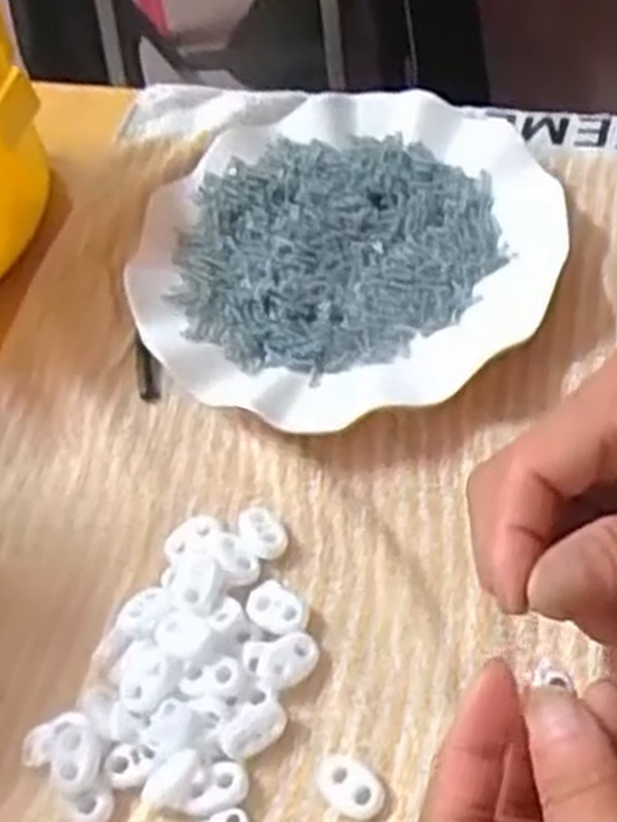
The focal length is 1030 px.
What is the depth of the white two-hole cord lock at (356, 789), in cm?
32.7
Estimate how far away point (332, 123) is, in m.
0.441
